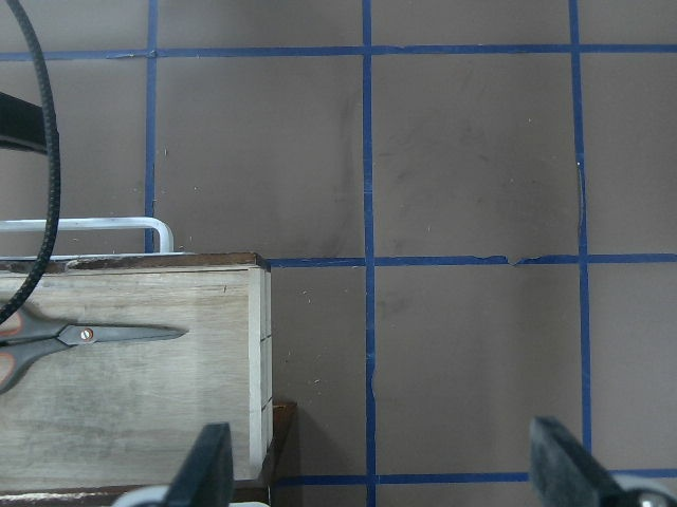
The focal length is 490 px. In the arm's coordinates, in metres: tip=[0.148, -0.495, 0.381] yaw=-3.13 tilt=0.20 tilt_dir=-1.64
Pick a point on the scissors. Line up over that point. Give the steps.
Scissors: pixel (38, 337)
Going straight down, the gripper lands at: (350, 341)
Error right in the picture ≈ -0.265 m
Error up in the picture ≈ 0.018 m
Picture right, in the arm's axes = (cos(yaw), sin(yaw)) = (cos(-3.13), sin(-3.13)) = (-1.000, -0.012)
Picture up, in the arm's axes = (-sin(yaw), cos(yaw)) = (0.012, -1.000)
Move = error right × picture right + error up × picture up = -0.265 × (-1.000, -0.012) + 0.018 × (0.012, -1.000) = (0.265, -0.015) m
New position = tip + move = (0.148, -0.495) + (0.265, -0.015) = (0.413, -0.510) m
Length of the move = √(0.265² + (-0.015)²) = 0.265 m
Already lined up (within 0.02 m)? 0.265 ≥ 0.02, so no
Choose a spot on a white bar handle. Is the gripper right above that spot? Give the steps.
White bar handle: pixel (121, 222)
Going straight down, the gripper lands at: (350, 341)
Error right in the picture ≈ -0.188 m
Error up in the picture ≈ 0.111 m
Picture right, in the arm's axes = (cos(yaw), sin(yaw)) = (cos(-3.13), sin(-3.13)) = (-1.000, -0.012)
Picture up, in the arm's axes = (-sin(yaw), cos(yaw)) = (0.012, -1.000)
Move = error right × picture right + error up × picture up = -0.188 × (-1.000, -0.012) + 0.111 × (0.012, -1.000) = (0.189, -0.109) m
New position = tip + move = (0.148, -0.495) + (0.189, -0.109) = (0.337, -0.604) m
Length of the move = √(0.189² + (-0.109)²) = 0.218 m
Lined up (within 0.02 m)? 0.218 ≥ 0.02, so no
